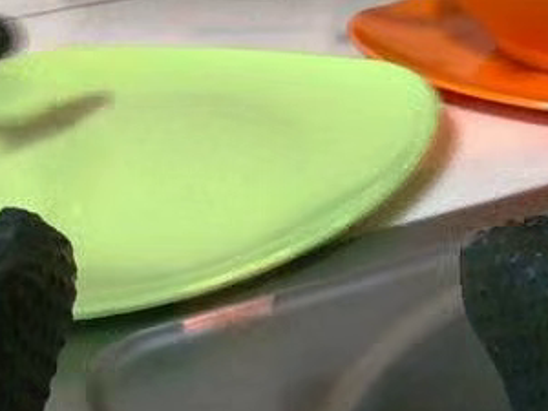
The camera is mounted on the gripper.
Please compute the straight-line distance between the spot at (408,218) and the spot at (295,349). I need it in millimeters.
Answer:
69 millimeters
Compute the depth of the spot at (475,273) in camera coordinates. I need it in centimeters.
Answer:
10.1 centimeters
